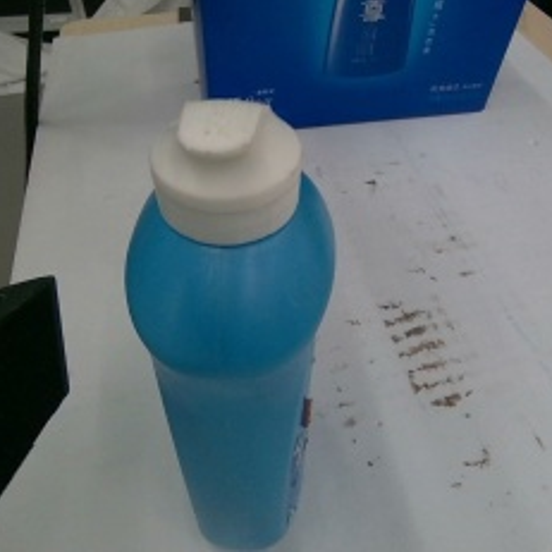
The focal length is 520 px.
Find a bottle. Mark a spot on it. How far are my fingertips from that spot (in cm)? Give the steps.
Where the fingertips would meet: pixel (305, 295), depth ≈ 11.2 cm
Bottle: pixel (235, 338), depth ≈ 11.1 cm
Ahead = object depth - fingertip depth = 11.1 - 11.2 = -0.1 cm
Right of the fingertips ≈ -1.5 cm
Down from the fingertips ≈ 0.9 cm
Total distance = sqrt(ahead^2 + right^2 + down^2) = sqrt((-0.1)^2 + (-1.5)^2 + 0.9^2) = 1.8 cm
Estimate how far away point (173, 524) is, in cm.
23.8
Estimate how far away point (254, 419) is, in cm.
13.5
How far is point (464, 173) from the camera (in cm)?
40.4
